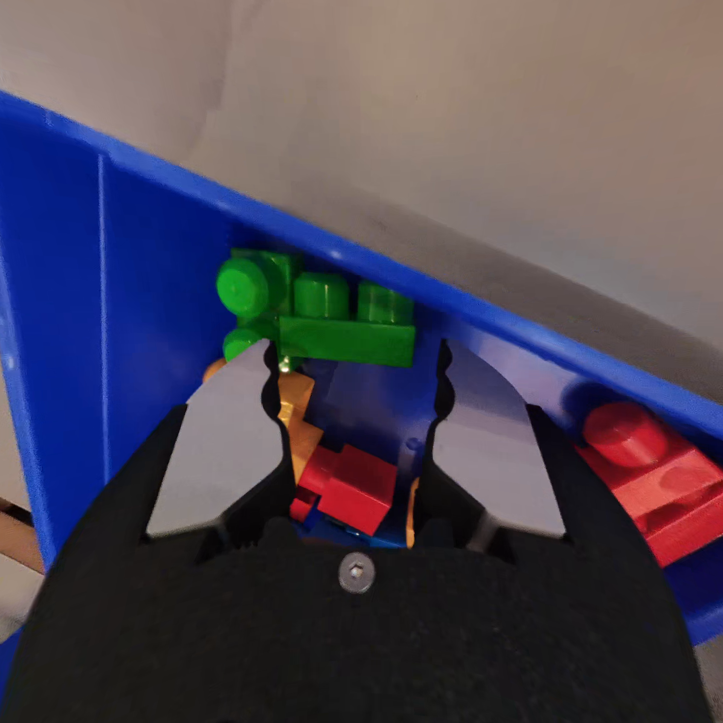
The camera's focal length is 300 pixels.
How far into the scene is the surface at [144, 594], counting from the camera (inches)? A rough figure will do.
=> 2 in
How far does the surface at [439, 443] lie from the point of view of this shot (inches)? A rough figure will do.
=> 3 in
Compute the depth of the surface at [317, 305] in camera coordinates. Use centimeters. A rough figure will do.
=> 14 cm
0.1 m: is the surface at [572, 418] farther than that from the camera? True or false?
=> true
